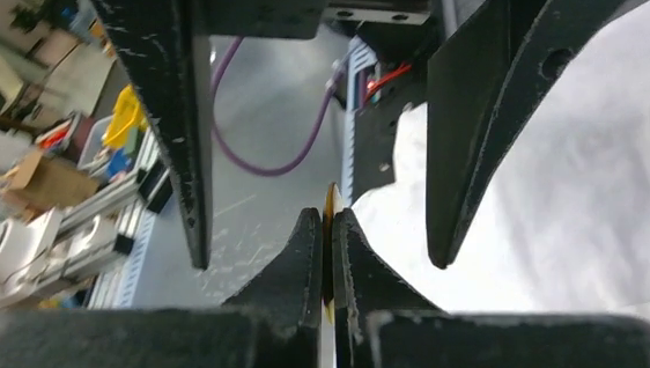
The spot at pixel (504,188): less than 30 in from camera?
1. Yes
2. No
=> 1
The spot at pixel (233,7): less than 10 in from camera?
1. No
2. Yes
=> 2
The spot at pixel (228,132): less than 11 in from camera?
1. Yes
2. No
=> 2
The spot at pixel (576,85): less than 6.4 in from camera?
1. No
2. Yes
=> 1
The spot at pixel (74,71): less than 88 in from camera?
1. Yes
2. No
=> 2
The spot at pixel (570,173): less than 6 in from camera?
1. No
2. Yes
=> 1
